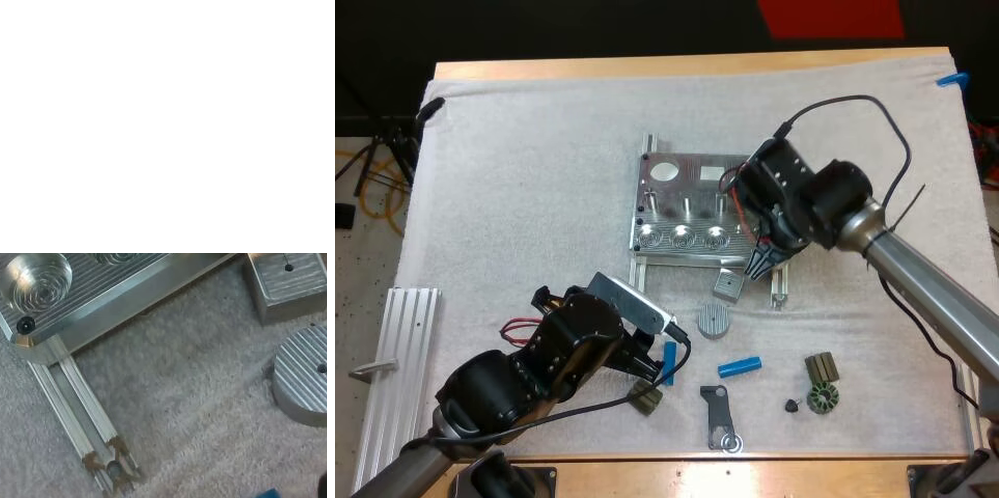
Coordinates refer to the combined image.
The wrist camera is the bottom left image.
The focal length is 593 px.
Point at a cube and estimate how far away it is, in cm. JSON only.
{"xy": [289, 279], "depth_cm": 33.9}
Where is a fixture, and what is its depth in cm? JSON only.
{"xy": [136, 302], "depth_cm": 34.1}
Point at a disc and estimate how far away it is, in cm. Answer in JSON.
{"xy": [321, 376], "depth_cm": 31.6}
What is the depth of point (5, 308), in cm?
32.8
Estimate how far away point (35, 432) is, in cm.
35.7
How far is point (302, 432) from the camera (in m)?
0.334
